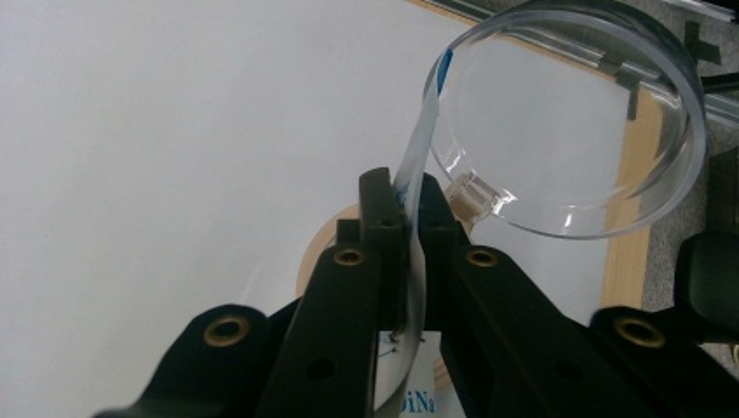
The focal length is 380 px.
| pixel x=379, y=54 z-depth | 11.6 in |
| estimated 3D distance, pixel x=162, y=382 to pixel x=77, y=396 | 8.7 in |
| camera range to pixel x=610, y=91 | 12.2 in |
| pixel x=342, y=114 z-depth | 10.9 in |
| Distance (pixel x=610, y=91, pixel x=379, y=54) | 7.6 in |
